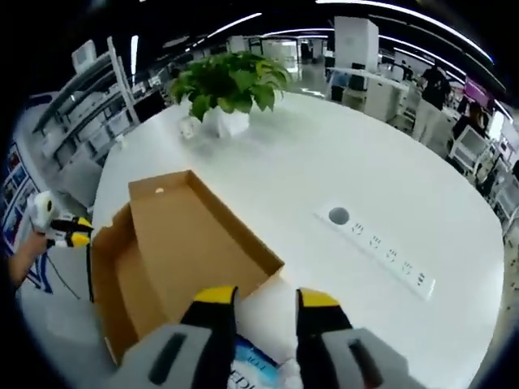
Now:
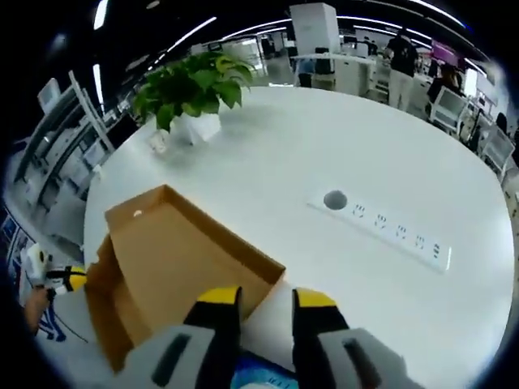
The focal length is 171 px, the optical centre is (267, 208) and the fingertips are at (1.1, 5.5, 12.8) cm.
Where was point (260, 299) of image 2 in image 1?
[259, 287]
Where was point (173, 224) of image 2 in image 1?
[190, 207]
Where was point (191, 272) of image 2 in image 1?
[202, 253]
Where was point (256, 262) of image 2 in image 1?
[261, 255]
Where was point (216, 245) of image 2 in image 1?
[228, 234]
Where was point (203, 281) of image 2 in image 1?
[211, 266]
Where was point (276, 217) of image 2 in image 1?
[284, 220]
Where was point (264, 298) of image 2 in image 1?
[259, 286]
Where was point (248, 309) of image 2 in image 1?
[243, 295]
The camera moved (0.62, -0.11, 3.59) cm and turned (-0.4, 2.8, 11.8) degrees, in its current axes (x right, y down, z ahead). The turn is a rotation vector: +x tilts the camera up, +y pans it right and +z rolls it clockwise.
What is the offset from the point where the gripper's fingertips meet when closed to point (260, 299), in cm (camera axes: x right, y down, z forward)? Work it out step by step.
Match in image 1: (259, 287)
Lens distortion: too large to triangulate
Estimated depth ≈ 19.3 cm
Right of the camera ≈ -0.8 cm
Down from the camera ≈ 11.5 cm
From the fingertips = (right, down, depth) - fingertips = (-0.8, 11.5, 19.3) - (1.1, 5.5, 12.8) = (-1.9, 6.0, 6.5) cm
Would closing now pinch that exact spot? no
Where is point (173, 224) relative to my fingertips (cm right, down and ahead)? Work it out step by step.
Match in image 1: (190, 207)
Lens distortion: too large to triangulate
Estimated depth ≈ 27.7 cm
Right of the camera ≈ -17.2 cm
Down from the camera ≈ 2.9 cm
From the fingertips = (right, down, depth) - fingertips = (-17.2, 2.9, 27.7) - (1.1, 5.5, 12.8) = (-18.3, -2.6, 14.9) cm
Would closing now pinch that exact spot? no
